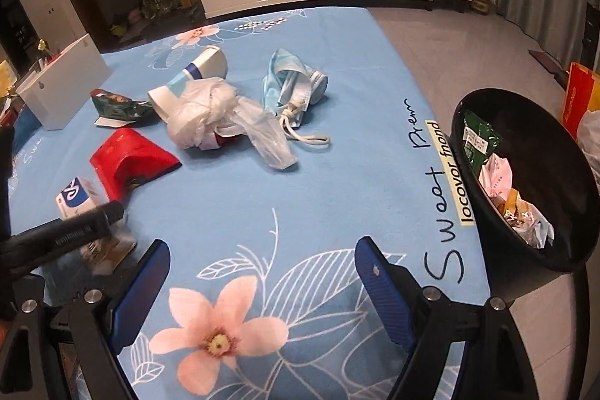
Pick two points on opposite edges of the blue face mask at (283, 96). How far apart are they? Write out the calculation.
Actual span ≈ 6.0 cm
Edge pixels: (261, 97), (322, 96)
Apparent span = √((322 - 261)² + (97 - 96)²) = 61 px
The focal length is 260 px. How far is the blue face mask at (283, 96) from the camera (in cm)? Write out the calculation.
Distance = focal length × actual span / apparent span = 260 × 6.0 / 61 = 25.6 cm
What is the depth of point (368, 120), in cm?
22.7
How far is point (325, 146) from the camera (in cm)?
22.0
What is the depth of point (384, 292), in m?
0.08
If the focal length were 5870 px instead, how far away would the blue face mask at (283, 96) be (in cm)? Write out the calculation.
Distance = focal length × actual span / apparent span = 5870 × 6.0 / 61 = 577.4 cm
